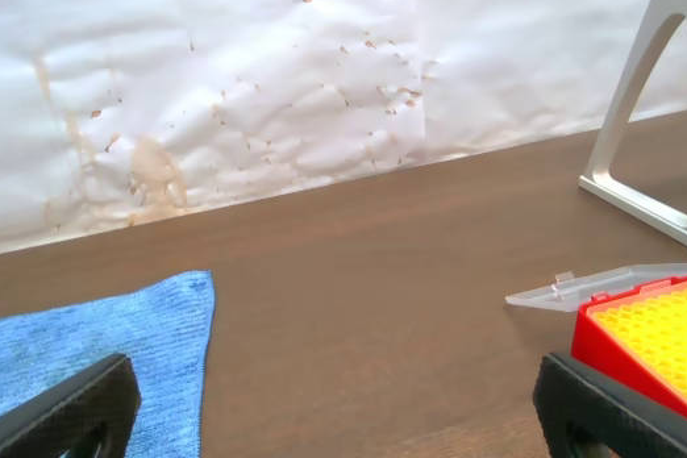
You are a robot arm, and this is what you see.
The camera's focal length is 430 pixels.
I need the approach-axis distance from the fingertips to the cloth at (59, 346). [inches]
8.1
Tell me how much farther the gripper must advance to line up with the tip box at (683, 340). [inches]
4.8
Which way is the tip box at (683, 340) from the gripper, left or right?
right
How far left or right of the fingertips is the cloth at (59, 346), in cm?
25.4 left
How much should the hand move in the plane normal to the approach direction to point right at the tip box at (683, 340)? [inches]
7.5 right, 3.5 down
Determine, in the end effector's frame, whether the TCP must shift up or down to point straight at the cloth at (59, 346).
down
